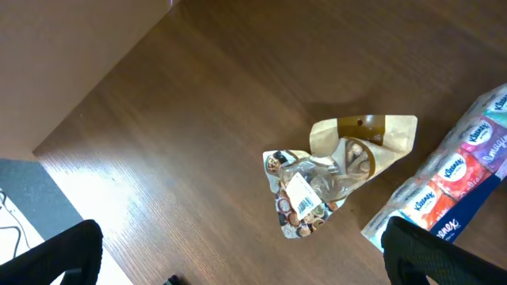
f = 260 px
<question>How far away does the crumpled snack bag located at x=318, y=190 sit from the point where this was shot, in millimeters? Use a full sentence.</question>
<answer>Along the camera's viewing axis, the crumpled snack bag located at x=318, y=190 is 328 millimeters out.</answer>
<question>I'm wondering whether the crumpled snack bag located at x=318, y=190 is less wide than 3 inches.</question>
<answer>No</answer>
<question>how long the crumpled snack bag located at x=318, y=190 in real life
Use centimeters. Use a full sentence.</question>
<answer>Along its longest axis, the crumpled snack bag located at x=318, y=190 measures 20.6 centimeters.</answer>
